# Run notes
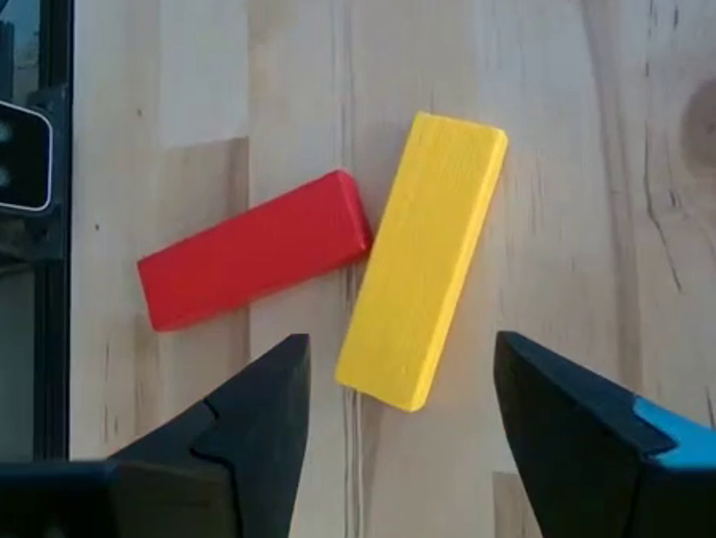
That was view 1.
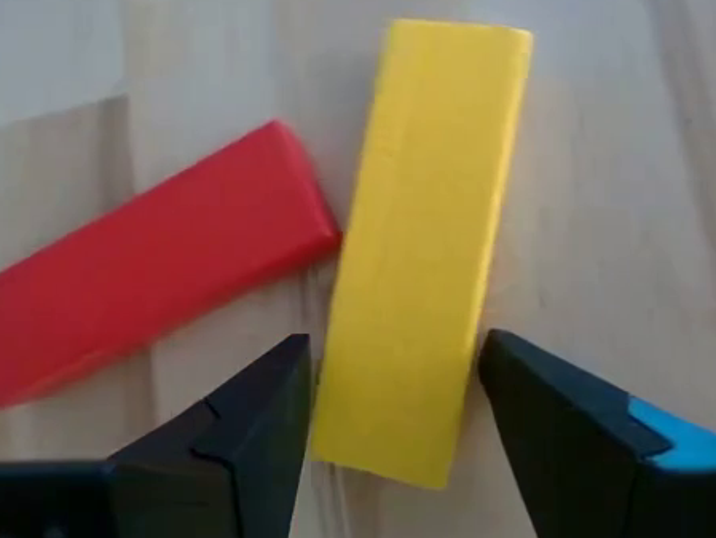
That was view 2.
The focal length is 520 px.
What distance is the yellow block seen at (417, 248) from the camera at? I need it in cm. 10.1 centimeters.
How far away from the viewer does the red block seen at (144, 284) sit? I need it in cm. 11.4 centimeters.
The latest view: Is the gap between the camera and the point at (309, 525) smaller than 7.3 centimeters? No.
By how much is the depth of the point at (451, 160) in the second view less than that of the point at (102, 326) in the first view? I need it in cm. 12.6 centimeters.
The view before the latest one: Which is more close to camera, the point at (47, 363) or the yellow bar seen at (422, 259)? The yellow bar seen at (422, 259).
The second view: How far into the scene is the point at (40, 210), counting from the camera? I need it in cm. 13.8 centimeters.
